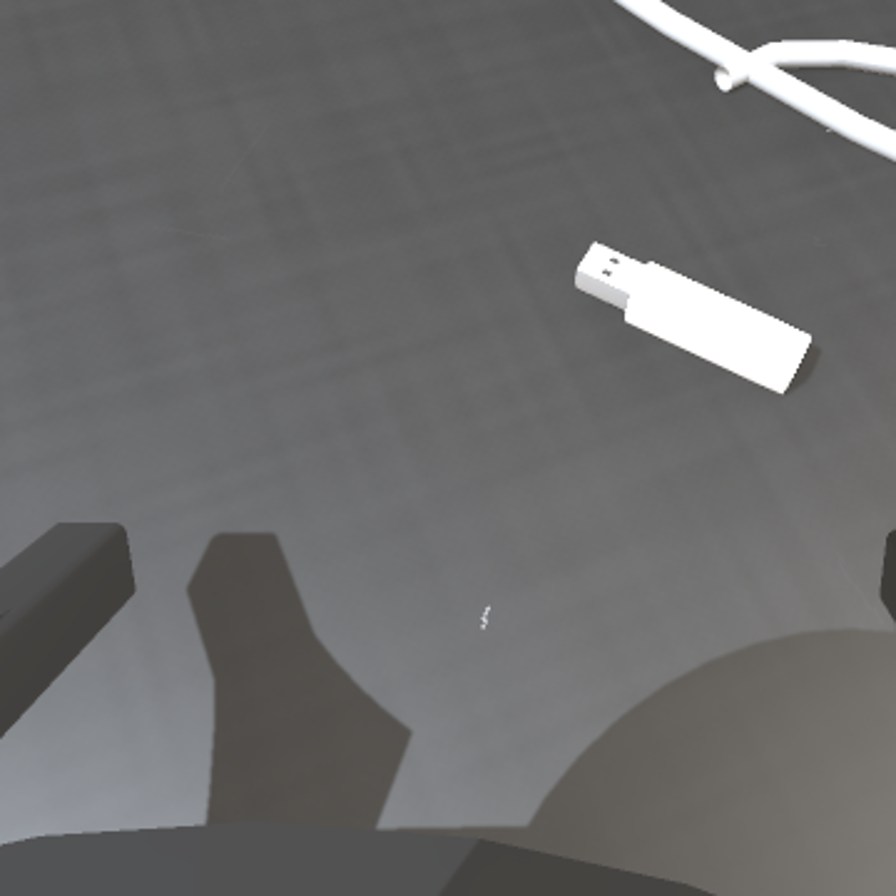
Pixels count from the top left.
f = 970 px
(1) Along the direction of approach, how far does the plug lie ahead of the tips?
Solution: 2.4 inches.
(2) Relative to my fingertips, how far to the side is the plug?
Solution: Right 1.3 inches.
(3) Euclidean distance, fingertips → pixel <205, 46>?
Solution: 6.1 inches.
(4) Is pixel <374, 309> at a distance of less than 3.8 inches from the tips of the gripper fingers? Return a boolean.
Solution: True
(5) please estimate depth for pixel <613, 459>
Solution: 7.2 inches.
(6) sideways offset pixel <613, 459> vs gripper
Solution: Right 0.6 inches.
